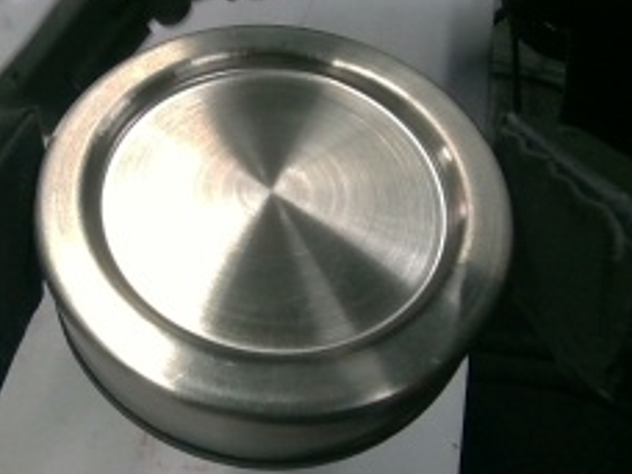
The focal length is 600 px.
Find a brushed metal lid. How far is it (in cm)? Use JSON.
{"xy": [275, 228], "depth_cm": 8.3}
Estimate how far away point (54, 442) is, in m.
0.21
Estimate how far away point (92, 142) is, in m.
0.09
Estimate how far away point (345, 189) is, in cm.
8.6
